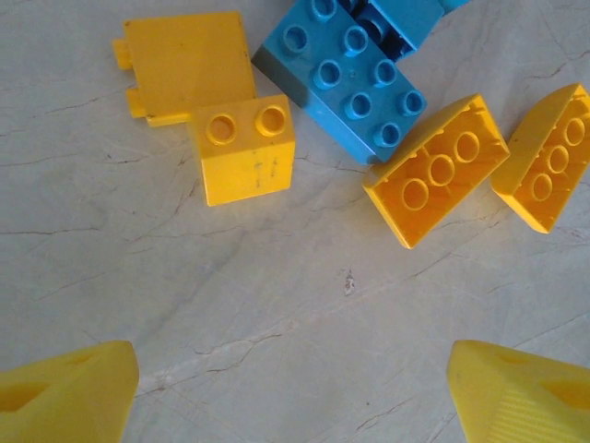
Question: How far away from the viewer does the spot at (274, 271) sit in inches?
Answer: approximately 6.0 in

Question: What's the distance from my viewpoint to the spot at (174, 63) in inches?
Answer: approximately 4.6 in

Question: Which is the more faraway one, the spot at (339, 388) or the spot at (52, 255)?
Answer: the spot at (339, 388)

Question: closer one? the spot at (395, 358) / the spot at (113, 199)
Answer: the spot at (113, 199)

